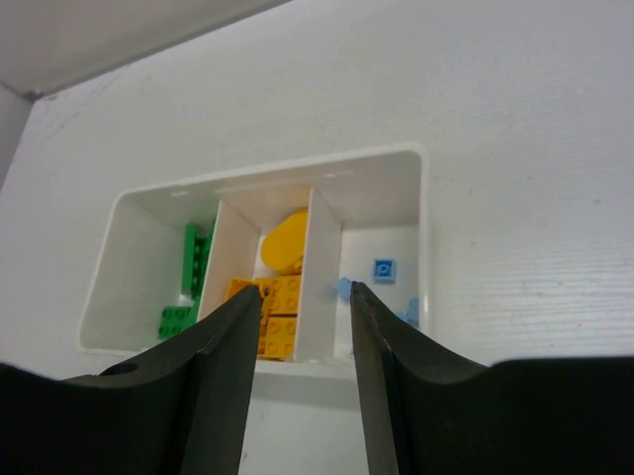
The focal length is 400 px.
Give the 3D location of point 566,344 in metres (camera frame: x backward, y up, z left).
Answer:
(-0.253, -0.069, -0.161)

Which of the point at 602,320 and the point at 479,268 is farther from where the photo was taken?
the point at 479,268

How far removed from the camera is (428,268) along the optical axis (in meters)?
0.215

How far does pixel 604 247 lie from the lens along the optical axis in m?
0.263

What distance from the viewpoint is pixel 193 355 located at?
3.25 inches

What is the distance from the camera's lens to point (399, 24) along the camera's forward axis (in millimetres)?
410

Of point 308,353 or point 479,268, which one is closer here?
point 308,353

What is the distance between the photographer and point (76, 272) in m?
0.494

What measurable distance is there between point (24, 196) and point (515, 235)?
68.5 centimetres

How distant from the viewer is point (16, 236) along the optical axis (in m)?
0.584

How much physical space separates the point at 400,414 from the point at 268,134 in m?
0.406

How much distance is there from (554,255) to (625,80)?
0.147 metres

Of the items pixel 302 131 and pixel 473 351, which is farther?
pixel 302 131

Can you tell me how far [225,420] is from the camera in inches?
3.62

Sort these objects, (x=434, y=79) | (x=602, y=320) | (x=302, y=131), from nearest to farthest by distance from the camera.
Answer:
1. (x=602, y=320)
2. (x=434, y=79)
3. (x=302, y=131)

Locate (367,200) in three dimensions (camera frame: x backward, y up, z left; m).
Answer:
(-0.306, 0.029, -0.039)

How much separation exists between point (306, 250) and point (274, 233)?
6.5cm

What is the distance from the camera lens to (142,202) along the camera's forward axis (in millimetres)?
360

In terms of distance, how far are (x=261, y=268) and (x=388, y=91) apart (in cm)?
20.9

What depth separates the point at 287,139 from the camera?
0.420 meters

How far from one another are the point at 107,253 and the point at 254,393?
0.572 ft

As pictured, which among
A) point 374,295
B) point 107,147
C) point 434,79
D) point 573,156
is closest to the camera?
point 374,295

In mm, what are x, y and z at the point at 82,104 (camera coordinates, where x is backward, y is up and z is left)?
(-640, 215, 378)
